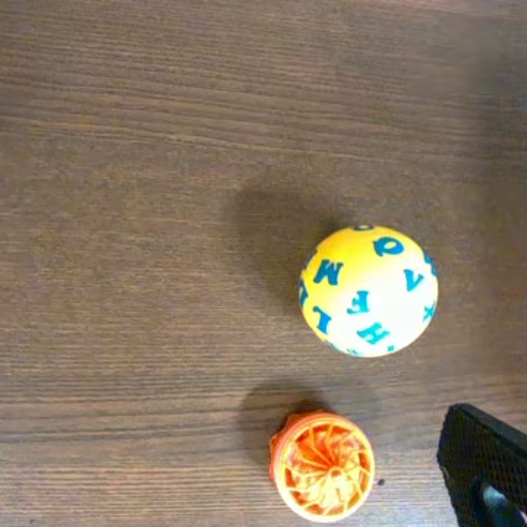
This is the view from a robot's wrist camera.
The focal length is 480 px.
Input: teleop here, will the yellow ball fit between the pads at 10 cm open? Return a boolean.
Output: true
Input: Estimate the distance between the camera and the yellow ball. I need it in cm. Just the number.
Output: 21.1
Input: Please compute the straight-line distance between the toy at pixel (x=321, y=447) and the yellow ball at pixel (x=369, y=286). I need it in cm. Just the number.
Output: 8.8
